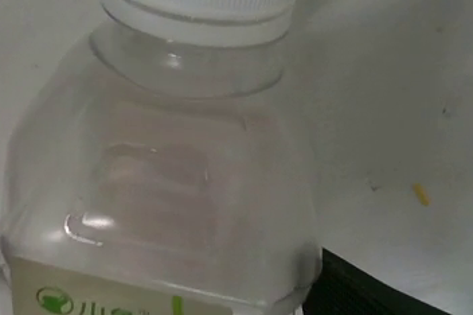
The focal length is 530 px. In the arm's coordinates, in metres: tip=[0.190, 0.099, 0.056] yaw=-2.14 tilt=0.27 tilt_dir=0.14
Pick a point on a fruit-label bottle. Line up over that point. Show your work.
Fruit-label bottle: pixel (157, 264)
Where the gripper would land: (140, 249)
Offset right in the picture ≈ 0.009 m
Offset up in the picture ≈ 0.023 m (measured parallel to the ground, though from here the point appears below the landing spot)
Picture right, in the arm's axes = (cos(yaw), sin(yaw)) = (cos(-2.14), sin(-2.14)) = (-0.539, -0.842)
Picture up, in the arm's axes = (-sin(yaw), cos(yaw)) = (0.842, -0.539)
Move = offset right * picture right + offset up * picture up = 0.009 * (-0.539, -0.842) + 0.023 * (0.842, -0.539) = (0.015, -0.020) m
Goal = tip + move = (0.190, 0.099) + (0.015, -0.020) = (0.205, 0.079) m
Distance to move = sqrt(0.015^2 + (-0.020)^2) = 0.025 m
Lined up to begin with (within 0.02 m)? 0.025 >= 0.02, so no
